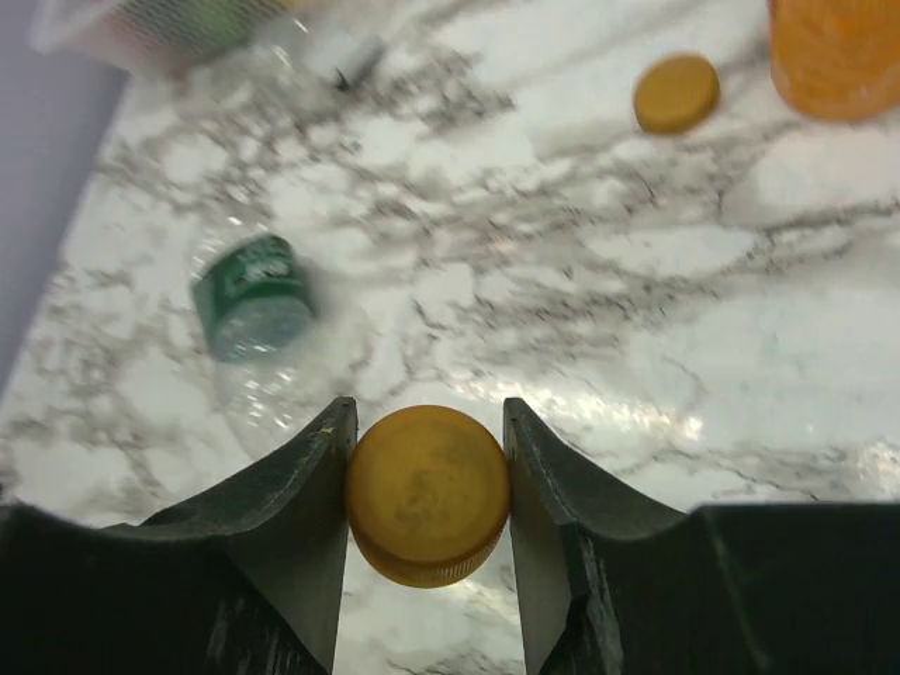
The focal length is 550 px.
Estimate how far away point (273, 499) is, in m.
0.083
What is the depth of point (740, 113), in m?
0.259
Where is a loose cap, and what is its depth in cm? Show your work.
Location: (675, 93)
Endpoints: (634, 93), (720, 93)
Apparent size = 720 - 634 = 86 px
Actual size ≈ 4.0 cm
Depth = focal length · actual size / apparent size = 550 · 4.0 / 86 = 25.6 cm
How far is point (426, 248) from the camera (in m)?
0.336
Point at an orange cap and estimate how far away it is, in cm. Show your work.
Location: (426, 492)
Endpoints: (428, 405), (428, 587)
Apparent size = 587 - 405 = 182 px
Actual size ≈ 4.0 cm
Depth = focal length · actual size / apparent size = 550 · 4.0 / 182 = 12.1 cm
